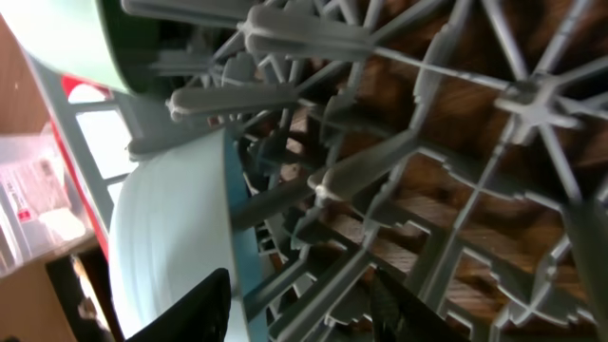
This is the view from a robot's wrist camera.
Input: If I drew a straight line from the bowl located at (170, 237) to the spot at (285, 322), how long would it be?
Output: About 0.065m.
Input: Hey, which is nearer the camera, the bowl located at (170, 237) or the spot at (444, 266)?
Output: It looks like the bowl located at (170, 237) is nearer.
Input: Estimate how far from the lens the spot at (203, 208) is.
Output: It's about 0.114m away.
